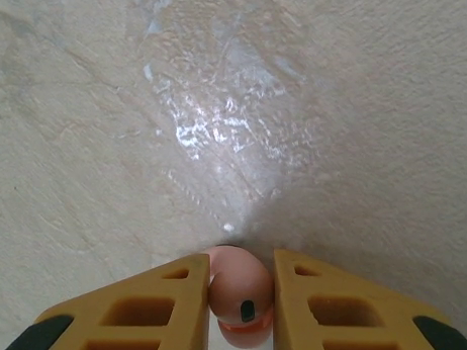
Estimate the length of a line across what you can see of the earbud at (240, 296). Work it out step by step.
Actual size ~ 2.3 cm
Endpoints: (239, 247), (243, 348)
Apparent size = sqrt((243 - 239)**2 + (348 - 247)**2) = 101 px
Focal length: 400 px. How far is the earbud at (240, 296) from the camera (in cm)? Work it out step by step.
Distance from the camera = focal length * actual size / apparent size = 400 * 2.3 / 101 = 9.1 cm
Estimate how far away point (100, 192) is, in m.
0.120
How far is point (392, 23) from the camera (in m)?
0.082
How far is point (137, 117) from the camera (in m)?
0.112
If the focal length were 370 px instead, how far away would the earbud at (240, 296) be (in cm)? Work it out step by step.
Distance from the camera = focal length * actual size / apparent size = 370 * 2.3 / 101 = 8.4 cm
